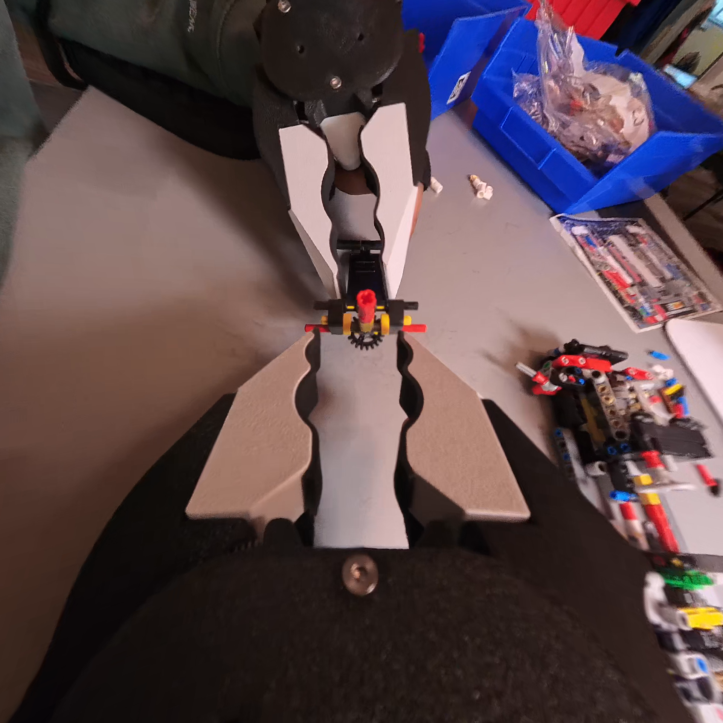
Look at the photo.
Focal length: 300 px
how much further is the surface at x=645, y=9 than the surface at x=692, y=698 from the cam
In centimetres, please. No need to be exact. Just the number. 203
What's the camera's distance to the surface at x=331, y=659 (centimetres)? No need to be exact. Just the number. 4
How far back from the lens is the dark gear located at x=364, y=339 (centimetres)? No need to be exact. Just the number. 17
Which lies at the greater depth: the surface at x=380, y=705 or the surface at x=211, y=160? surface at x=211, y=160
In terms of depth, which comes first from the camera: the surface at x=640, y=496 or the surface at x=443, y=415? surface at x=443, y=415
